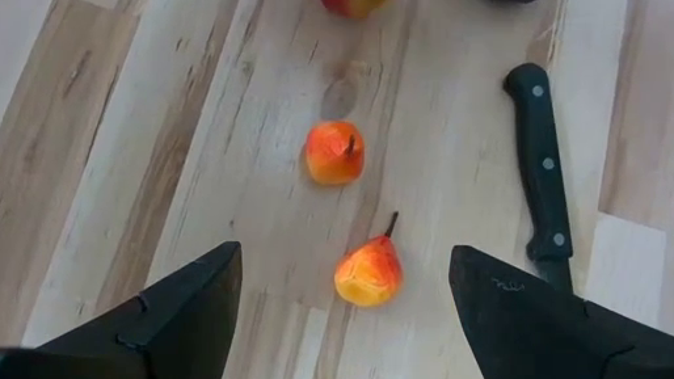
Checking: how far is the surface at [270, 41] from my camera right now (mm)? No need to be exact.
223
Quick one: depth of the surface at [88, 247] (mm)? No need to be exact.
190
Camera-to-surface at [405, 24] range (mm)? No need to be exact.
240
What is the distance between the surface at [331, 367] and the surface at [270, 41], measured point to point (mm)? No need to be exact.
169
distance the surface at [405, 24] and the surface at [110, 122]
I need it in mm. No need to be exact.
165
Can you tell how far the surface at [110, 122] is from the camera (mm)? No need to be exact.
201
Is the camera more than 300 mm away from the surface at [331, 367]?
No
